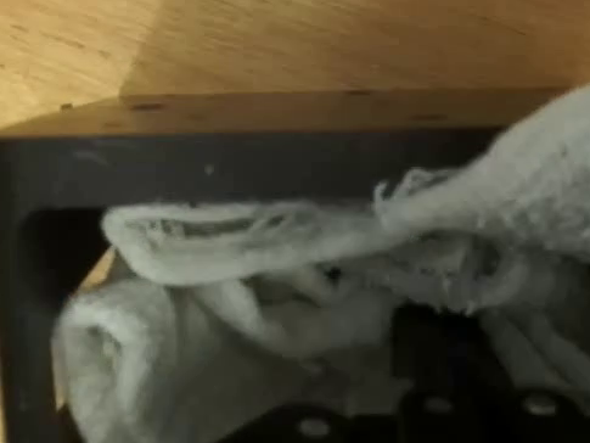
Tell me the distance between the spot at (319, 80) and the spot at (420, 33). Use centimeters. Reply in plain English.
The direct distance between the spot at (319, 80) and the spot at (420, 33) works out to 3.2cm.
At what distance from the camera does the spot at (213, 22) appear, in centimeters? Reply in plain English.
The spot at (213, 22) is at a depth of 25.3cm.
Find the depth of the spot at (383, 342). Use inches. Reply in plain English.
The camera is separated from the spot at (383, 342) by 6.7in.
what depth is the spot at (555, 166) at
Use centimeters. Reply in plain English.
The spot at (555, 166) lies at roughly 12.7cm from the camera.
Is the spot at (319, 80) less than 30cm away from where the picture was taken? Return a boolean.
true
